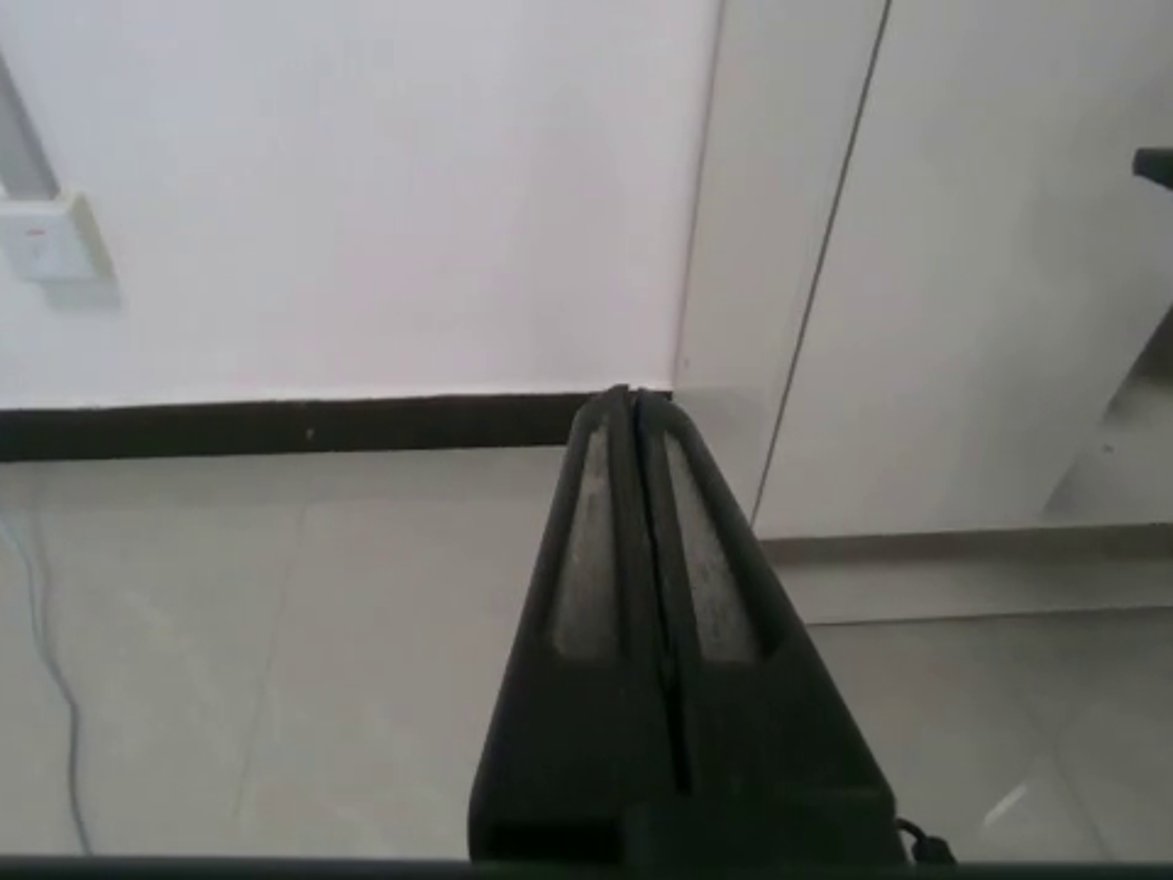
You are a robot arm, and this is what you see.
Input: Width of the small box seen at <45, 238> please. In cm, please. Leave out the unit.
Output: 5.5
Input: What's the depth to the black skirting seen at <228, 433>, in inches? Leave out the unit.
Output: 23.9
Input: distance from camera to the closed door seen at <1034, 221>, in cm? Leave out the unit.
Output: 33.6
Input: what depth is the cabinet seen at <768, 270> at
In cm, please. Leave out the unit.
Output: 39.1
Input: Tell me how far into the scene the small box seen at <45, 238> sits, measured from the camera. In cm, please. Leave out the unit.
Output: 48.8
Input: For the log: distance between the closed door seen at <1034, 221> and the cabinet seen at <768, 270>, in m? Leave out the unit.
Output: 0.113
